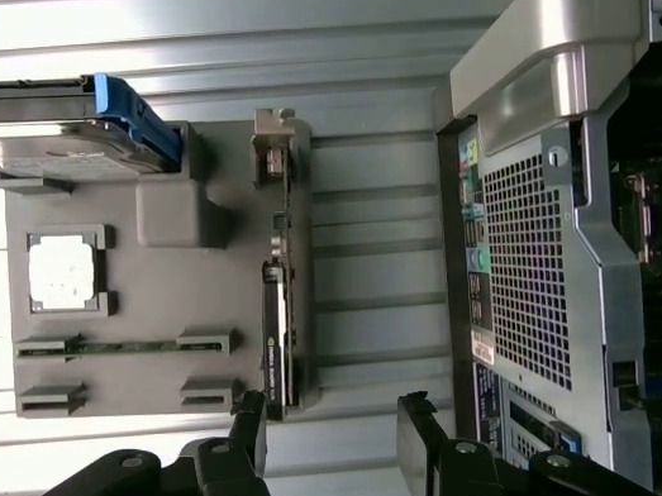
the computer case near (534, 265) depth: 25.8cm
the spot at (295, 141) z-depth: 32.0cm
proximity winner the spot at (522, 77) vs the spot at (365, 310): the spot at (522, 77)
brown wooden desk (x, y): no brown wooden desk in this image
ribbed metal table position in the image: (217, 24)
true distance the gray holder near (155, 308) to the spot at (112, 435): 10.2cm
